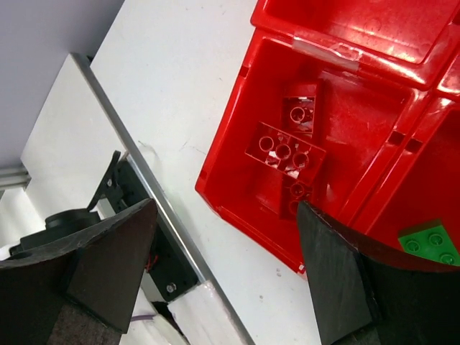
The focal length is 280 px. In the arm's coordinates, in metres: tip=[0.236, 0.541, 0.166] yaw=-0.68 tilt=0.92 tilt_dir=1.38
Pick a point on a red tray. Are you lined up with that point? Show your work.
Red tray: pixel (341, 120)
Where the gripper would land if lowered straight down: (301, 181)
Offset right in the picture: about 0.028 m
Offset up in the picture: about 0.053 m
Picture right, in the arm's axes = (cos(yaw), sin(yaw)) = (cos(-0.68), sin(-0.68)) = (0.778, -0.629)
Picture up, in the arm's axes = (-sin(yaw), cos(yaw)) = (0.629, 0.778)
Move = offset right * picture right + offset up * picture up = 0.028 * (0.778, -0.629) + 0.053 * (0.629, 0.778) = (0.055, 0.024) m
New position = tip + move = (0.236, 0.541) + (0.055, 0.024) = (0.291, 0.565) m
Distance to move = sqrt(0.055^2 + 0.024^2) = 0.060 m
Lined up (within 0.02 m)? 0.060 >= 0.02, so no
